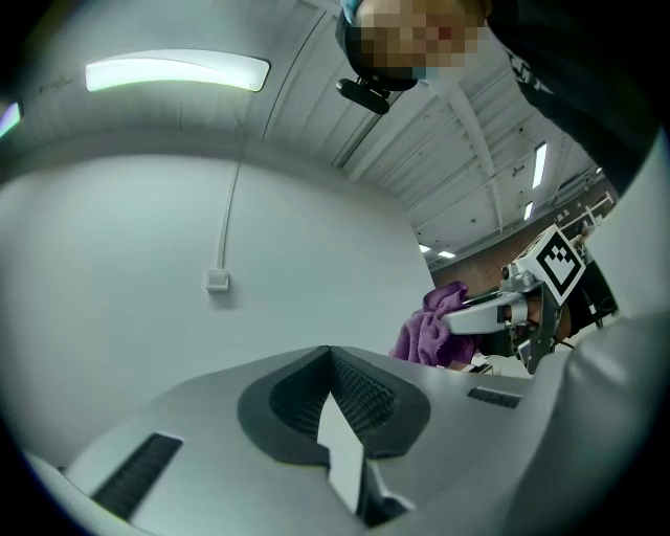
what is distance of the spot at (x=340, y=298) to the camera
83.2 cm.
What's the z-distance of the spot at (x=250, y=204) from the camera?
76.4 cm.
The spot at (x=329, y=335) or the spot at (x=423, y=327): which one is farther away from the camera?
The spot at (x=329, y=335).
How far is the spot at (x=452, y=268) from me, looking through this camera?
491.1 cm.
Tell me which of the spot at (x=329, y=142) and the spot at (x=461, y=221) sits nearer to the lens.
The spot at (x=329, y=142).
Distance of the spot at (x=423, y=327) relative to the spot at (x=452, y=268)?
635.9 cm.
